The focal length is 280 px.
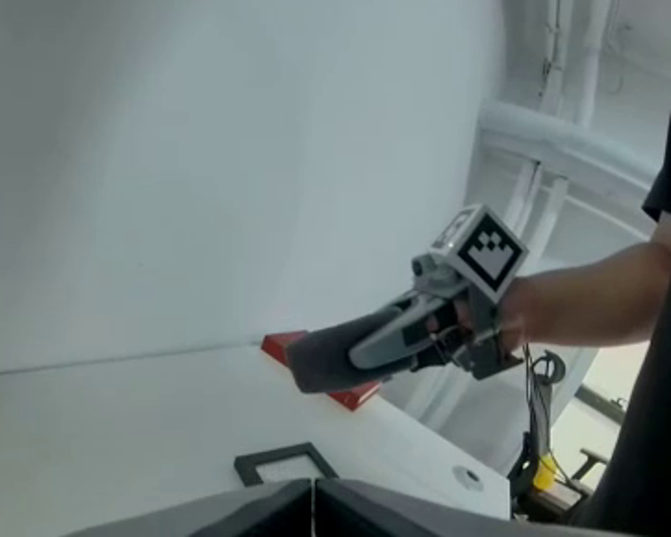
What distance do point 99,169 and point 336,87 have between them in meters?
0.46

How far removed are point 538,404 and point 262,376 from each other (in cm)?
134.9

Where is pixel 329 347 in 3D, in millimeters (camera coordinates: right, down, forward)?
(-6, 75, 260)

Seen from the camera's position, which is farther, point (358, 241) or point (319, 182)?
point (358, 241)

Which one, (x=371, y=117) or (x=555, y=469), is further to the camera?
(x=555, y=469)

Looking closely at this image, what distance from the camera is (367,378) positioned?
26.5 cm

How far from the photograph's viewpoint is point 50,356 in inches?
9.97

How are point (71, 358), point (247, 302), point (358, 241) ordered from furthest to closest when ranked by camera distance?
1. point (358, 241)
2. point (247, 302)
3. point (71, 358)

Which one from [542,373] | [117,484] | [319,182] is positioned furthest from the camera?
[542,373]

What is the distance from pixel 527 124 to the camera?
1.28 m

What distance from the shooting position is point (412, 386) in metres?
1.59

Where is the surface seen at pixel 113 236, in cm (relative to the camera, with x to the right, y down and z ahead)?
(-28.1, -5.8, 30.8)

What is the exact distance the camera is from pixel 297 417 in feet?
1.28

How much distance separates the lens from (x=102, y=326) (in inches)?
12.38

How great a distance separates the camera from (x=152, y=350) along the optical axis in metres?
0.39

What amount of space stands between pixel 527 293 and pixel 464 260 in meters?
0.09

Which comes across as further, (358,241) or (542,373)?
(542,373)

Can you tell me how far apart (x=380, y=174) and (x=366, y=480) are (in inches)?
29.37

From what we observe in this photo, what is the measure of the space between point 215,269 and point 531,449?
151.7cm

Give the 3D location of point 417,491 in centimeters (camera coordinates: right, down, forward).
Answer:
(12.9, 31.1, 31.0)

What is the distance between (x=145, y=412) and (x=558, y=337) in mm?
491

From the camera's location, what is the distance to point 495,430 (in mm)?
1467

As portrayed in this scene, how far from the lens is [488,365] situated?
260mm
